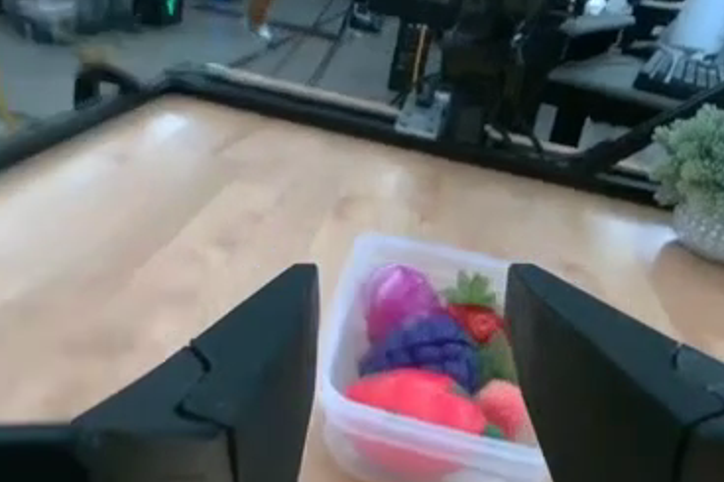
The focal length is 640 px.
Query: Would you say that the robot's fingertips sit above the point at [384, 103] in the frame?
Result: No
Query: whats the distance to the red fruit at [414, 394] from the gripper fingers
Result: Around 189 mm
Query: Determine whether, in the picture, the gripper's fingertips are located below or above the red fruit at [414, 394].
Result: Above
